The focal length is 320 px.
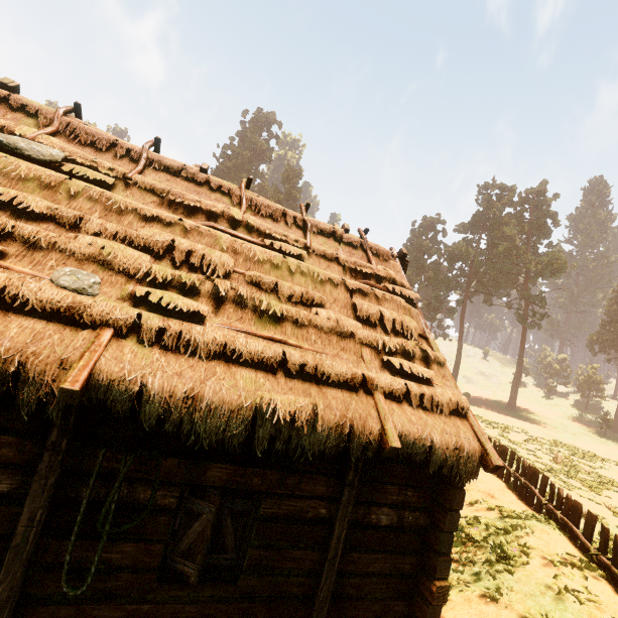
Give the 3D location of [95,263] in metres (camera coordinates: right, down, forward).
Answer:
(-3.13, -0.66, 4.75)

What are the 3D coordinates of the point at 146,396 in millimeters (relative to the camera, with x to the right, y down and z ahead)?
(-1905, 1030, 3797)

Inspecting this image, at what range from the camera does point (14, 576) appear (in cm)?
360

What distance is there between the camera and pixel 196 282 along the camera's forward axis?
514cm

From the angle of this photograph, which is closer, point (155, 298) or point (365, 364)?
point (155, 298)

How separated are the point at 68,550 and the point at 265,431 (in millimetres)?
2565

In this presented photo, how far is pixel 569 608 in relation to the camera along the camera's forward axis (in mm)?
5733

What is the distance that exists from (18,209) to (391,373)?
6.55 m

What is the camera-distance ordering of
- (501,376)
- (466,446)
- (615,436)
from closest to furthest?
(466,446), (615,436), (501,376)

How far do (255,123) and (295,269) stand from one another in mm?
68547

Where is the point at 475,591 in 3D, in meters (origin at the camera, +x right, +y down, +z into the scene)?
(3.42, 5.79, 6.55)

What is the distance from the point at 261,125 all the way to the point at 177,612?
74.1 m

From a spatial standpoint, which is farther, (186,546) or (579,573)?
(579,573)

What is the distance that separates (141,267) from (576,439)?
1817 inches

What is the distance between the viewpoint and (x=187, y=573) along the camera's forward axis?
4225 mm

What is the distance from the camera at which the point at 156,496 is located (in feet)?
13.7

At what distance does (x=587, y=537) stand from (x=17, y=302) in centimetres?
1196

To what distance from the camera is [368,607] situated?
517 centimetres

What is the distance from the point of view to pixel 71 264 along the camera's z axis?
4.58 metres

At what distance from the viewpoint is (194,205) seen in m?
7.01

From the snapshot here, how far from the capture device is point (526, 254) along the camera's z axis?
4655 cm

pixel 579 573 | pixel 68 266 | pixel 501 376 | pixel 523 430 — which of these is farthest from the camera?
pixel 501 376

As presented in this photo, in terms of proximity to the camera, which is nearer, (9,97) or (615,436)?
(9,97)
